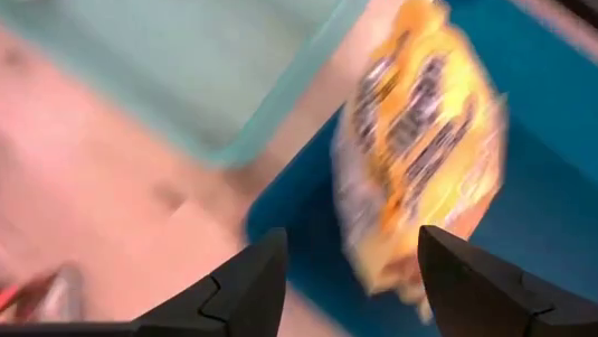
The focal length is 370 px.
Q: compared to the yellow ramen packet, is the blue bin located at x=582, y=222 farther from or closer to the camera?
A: farther
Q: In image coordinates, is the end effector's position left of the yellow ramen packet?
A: yes
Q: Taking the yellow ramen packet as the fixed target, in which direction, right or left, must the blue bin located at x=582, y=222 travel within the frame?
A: left
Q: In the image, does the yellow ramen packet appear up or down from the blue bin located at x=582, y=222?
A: up
